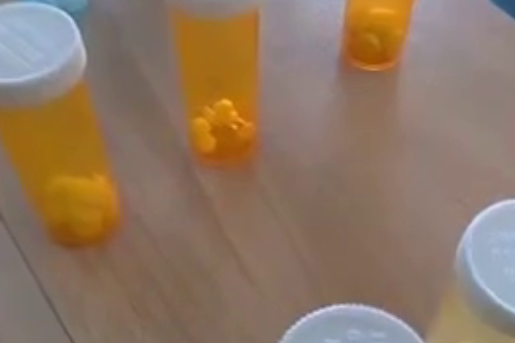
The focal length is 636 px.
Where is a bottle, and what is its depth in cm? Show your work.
Pixel: (212, 40)
Opposite edges: (173, 46), (259, 46)
Size in pixels = 259 - 173 = 86 px
Real size ≈ 2.2 cm
Distance = focal length × real size / size in pixels = 636 × 2.2 / 86 = 16.3 cm
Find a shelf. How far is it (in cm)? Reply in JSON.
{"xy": [243, 248], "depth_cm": 17.5}
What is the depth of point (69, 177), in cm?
15.8
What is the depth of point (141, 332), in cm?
16.3
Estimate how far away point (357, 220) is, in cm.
18.0
